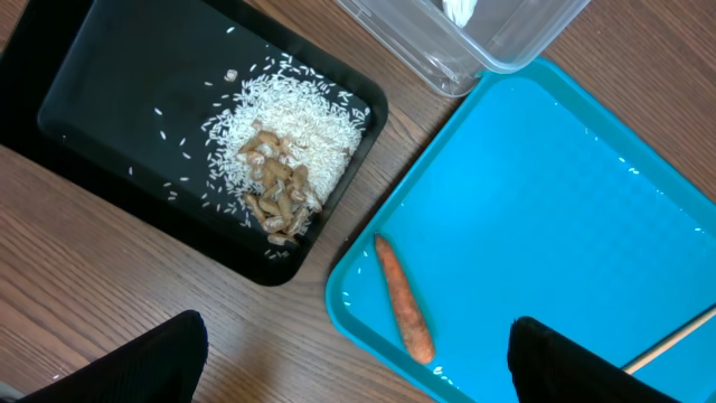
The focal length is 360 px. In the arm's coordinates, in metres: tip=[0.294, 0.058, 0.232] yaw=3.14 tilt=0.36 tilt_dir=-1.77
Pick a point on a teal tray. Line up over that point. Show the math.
Teal tray: pixel (543, 222)
Where the gripper would land: (339, 211)
Offset right in the picture ≈ 0.192 m
Offset up in the picture ≈ -0.010 m
Picture right, in the arm's axes = (cos(yaw), sin(yaw)) = (cos(3.14), sin(3.14)) = (-1.000, 0.002)
Picture up, in the arm's axes = (-sin(yaw), cos(yaw)) = (-0.002, -1.000)
Move = offset right × picture right + offset up × picture up = 0.192 × (-1.000, 0.002) + (-0.010) × (-0.002, -1.000) = (-0.192, 0.010) m
Goal = tip + move = (0.294, 0.058) + (-0.192, 0.010) = (0.102, 0.068) m
Length of the move = √((-0.192)² + 0.010²) = 0.192 m
Lined up before moving (within 0.02 m)? 0.192 ≥ 0.02, so no
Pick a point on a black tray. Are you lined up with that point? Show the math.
Black tray: pixel (87, 144)
Where the gripper would land: (339, 211)
Offset right in the picture ≈ -0.218 m
Offset up in the picture ≈ 0.058 m
Picture right, in the arm's axes = (cos(yaw), sin(yaw)) = (cos(3.14), sin(3.14)) = (-1.000, 0.002)
Picture up, in the arm's axes = (-sin(yaw), cos(yaw)) = (-0.002, -1.000)
Move = offset right × picture right + offset up × picture up = -0.218 × (-1.000, 0.002) + 0.058 × (-0.002, -1.000) = (0.218, -0.058) m
Goal = tip + move = (0.294, 0.058) + (0.218, -0.058) = (0.512, 0.000) m
Length of the move = √(0.218² + (-0.058)²) = 0.226 m
Lined up (within 0.02 m)? 0.226 ≥ 0.02, so no
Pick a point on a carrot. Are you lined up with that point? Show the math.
Carrot: pixel (418, 343)
Where the gripper would land: (339, 211)
Offset right in the picture ≈ 0.071 m
Offset up in the picture ≈ -0.115 m
Picture right, in the arm's axes = (cos(yaw), sin(yaw)) = (cos(3.14), sin(3.14)) = (-1.000, 0.002)
Picture up, in the arm's axes = (-sin(yaw), cos(yaw)) = (-0.002, -1.000)
Move = offset right × picture right + offset up × picture up = 0.071 × (-1.000, 0.002) + (-0.115) × (-0.002, -1.000) = (-0.071, 0.115) m
Goal = tip + move = (0.294, 0.058) + (-0.071, 0.115) = (0.223, 0.173) m
Length of the move = √((-0.071)² + 0.115²) = 0.135 m
Lined up (within 0.02 m)? 0.135 ≥ 0.02, so no
